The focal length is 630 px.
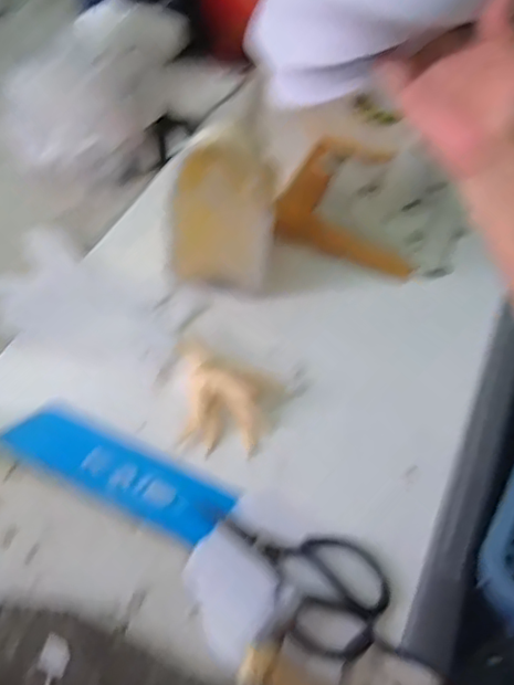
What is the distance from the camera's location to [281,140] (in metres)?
0.92

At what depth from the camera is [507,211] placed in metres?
0.35

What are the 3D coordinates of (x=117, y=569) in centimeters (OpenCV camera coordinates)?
(-12.4, 20.0, 56.8)

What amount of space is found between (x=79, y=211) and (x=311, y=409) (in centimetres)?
45.0

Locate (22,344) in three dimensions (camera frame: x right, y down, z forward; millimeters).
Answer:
(-252, 1, 676)

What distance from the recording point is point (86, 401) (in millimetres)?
661

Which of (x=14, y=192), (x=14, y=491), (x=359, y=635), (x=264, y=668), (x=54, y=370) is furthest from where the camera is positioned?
(x=14, y=192)

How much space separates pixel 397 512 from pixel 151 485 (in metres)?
0.23

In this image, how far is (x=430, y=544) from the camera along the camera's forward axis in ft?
1.95

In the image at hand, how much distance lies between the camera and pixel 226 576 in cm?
56.2

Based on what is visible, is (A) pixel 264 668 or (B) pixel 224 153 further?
(B) pixel 224 153

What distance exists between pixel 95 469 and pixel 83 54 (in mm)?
577

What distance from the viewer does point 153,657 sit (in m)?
0.52

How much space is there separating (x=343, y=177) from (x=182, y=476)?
46.5 centimetres

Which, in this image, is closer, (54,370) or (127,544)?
(127,544)

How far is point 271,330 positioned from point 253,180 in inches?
6.41

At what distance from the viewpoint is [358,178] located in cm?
84.5

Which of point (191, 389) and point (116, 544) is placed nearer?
point (116, 544)

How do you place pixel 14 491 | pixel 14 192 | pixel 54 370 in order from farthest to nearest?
1. pixel 14 192
2. pixel 54 370
3. pixel 14 491

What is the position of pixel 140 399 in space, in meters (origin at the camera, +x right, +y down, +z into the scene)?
(-0.122, 0.059, 0.665)

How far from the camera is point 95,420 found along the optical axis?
25.66 inches

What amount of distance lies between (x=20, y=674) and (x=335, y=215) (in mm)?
607

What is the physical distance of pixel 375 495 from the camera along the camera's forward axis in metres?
0.62
